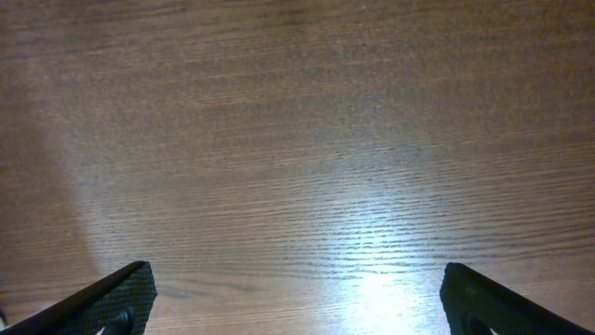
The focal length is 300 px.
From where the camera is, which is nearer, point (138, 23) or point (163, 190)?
point (138, 23)

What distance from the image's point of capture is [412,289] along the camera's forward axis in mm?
224

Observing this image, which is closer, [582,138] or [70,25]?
[70,25]

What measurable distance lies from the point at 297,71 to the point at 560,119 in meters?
0.162

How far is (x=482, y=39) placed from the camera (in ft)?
0.538

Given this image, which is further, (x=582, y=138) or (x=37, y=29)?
(x=582, y=138)

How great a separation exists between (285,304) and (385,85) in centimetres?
16.9

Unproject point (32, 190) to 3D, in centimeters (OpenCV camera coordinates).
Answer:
(-16.6, 1.5, 18.8)

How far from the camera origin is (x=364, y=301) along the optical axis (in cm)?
22.6

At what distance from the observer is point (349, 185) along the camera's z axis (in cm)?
19.2

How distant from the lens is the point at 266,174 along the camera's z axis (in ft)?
0.618

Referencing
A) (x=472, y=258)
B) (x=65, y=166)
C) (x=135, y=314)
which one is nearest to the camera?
(x=135, y=314)

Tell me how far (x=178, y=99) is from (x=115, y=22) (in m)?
0.048

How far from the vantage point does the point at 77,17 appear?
0.508 ft

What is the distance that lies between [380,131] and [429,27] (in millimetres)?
61

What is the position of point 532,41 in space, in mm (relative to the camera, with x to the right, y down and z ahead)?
(131, -69, 165)

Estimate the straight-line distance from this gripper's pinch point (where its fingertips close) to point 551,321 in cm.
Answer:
6.2

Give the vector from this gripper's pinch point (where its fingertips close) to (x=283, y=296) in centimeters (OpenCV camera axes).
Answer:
(-0.8, 6.1, 12.8)

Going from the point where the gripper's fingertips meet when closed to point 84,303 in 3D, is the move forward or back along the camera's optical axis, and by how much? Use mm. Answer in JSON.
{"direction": "back", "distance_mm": 29}

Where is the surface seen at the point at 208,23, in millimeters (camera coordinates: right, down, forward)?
(-45, -75, 158)

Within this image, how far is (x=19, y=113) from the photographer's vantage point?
17.2 cm

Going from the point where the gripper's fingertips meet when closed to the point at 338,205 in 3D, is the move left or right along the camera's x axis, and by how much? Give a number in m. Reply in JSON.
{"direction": "right", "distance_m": 0.029}

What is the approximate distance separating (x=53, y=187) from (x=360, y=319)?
0.763 ft

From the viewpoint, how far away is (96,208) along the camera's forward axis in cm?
19.4

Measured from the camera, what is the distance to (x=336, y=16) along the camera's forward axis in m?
0.158

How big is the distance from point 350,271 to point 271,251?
5.9 cm

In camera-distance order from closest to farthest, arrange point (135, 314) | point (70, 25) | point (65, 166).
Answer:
point (135, 314)
point (70, 25)
point (65, 166)
